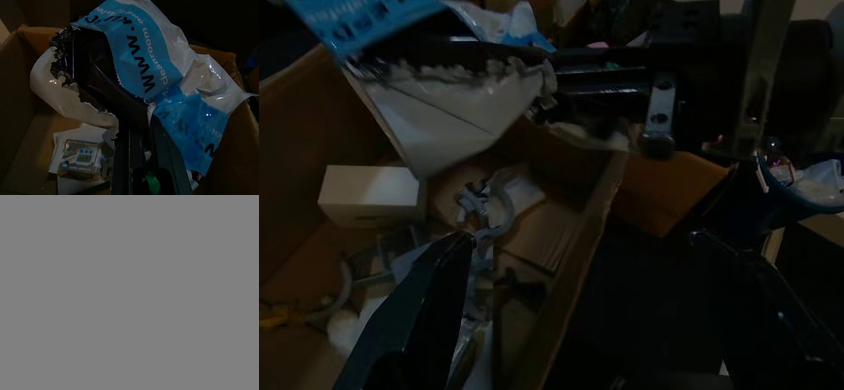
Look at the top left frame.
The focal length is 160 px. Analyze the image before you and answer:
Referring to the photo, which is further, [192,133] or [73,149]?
[73,149]

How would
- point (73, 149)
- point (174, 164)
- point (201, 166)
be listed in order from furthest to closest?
point (73, 149) → point (201, 166) → point (174, 164)

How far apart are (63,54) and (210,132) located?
0.361ft

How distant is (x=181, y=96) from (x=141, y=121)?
48 millimetres

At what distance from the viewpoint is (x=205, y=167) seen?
0.369 feet

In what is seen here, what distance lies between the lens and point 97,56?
9.5cm

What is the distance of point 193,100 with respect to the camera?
0.381ft

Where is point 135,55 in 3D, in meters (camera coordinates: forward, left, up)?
(0.109, -0.004, 0.026)

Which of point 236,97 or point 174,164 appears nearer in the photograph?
point 174,164

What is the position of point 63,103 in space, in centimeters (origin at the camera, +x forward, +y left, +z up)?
(8.4, 3.3, -0.5)

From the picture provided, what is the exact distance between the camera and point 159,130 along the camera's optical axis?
8.2 cm

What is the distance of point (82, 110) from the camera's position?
0.084m

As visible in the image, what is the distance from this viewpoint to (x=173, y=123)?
10.7cm

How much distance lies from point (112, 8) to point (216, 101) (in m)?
0.107

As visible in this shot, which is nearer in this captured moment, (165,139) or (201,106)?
(165,139)

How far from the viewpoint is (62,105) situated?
0.279ft

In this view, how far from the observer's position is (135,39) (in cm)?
11.1

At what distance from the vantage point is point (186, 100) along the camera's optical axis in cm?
11.4

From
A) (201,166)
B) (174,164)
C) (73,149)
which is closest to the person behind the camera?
(174,164)

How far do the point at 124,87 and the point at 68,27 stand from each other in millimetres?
48

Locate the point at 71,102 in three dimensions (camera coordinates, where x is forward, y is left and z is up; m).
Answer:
(0.083, 0.029, -0.004)

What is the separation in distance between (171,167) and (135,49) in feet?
0.246

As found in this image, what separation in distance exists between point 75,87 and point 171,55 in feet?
0.250
